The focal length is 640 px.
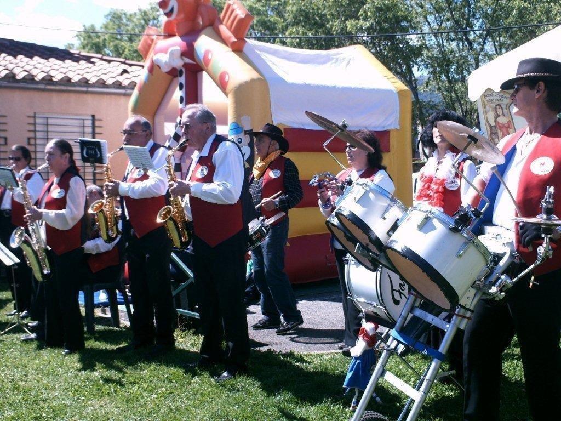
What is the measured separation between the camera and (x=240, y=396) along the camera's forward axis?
434 cm

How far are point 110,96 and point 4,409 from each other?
427 inches

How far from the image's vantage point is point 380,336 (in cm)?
358

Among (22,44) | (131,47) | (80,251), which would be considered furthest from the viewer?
(131,47)

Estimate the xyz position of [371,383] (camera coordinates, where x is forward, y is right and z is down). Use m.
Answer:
(3.14, 0.45, 0.84)

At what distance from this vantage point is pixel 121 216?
216 inches

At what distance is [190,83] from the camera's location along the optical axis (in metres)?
9.13

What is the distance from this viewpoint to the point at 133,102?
984 centimetres

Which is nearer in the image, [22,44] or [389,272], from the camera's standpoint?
[389,272]

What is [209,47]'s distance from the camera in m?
8.05

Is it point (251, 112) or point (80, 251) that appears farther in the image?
point (251, 112)

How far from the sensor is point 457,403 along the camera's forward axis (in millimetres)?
4133

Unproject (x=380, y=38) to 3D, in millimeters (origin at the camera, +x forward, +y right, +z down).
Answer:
(23141, 3600, -6203)

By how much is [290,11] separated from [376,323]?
2187 centimetres

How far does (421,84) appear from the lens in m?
27.5

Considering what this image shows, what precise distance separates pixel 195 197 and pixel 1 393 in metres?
1.95

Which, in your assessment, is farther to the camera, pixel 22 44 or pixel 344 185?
pixel 22 44

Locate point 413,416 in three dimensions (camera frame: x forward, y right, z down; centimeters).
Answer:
(292, 61, 94)

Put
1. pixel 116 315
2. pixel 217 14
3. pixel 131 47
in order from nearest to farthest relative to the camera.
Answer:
pixel 116 315 → pixel 217 14 → pixel 131 47

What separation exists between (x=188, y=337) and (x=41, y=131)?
9281mm

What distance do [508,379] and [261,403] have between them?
1.75 m

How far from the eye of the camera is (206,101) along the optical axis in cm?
1092

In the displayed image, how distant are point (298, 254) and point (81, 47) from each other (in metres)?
35.9
